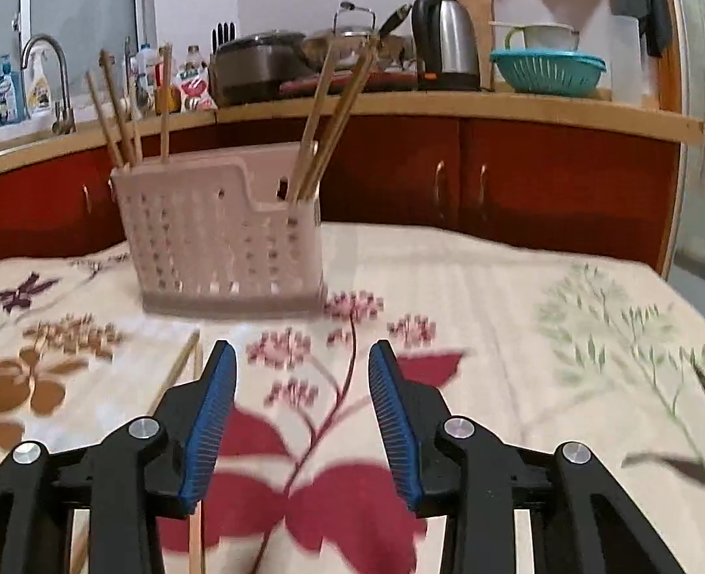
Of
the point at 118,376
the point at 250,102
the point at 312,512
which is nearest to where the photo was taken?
the point at 312,512

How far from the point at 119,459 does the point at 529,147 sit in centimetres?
66.2

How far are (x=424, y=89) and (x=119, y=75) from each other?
1.206 metres

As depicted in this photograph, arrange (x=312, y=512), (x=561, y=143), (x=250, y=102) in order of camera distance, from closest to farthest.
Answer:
(x=312, y=512), (x=561, y=143), (x=250, y=102)

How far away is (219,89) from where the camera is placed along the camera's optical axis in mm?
1131

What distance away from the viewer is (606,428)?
21.4 cm

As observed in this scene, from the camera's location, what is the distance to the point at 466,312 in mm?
358

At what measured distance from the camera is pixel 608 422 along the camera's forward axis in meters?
0.218

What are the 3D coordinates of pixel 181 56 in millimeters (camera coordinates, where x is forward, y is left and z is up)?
(1217, 619, 852)

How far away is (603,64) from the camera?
2.265 feet

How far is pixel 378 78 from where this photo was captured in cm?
91.3

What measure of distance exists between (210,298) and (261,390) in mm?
119

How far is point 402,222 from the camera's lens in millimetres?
776

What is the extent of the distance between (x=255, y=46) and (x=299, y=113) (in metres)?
0.415

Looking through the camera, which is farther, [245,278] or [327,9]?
[327,9]

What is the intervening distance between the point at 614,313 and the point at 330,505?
1.026ft

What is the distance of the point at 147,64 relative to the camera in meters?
1.172

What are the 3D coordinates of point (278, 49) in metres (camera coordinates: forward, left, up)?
(1.049, 0.208, 0.713)

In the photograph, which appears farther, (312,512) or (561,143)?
(561,143)

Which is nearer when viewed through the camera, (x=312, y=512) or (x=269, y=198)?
(x=312, y=512)

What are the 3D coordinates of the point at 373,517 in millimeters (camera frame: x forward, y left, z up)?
(180, -14, -117)

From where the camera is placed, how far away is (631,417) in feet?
0.710
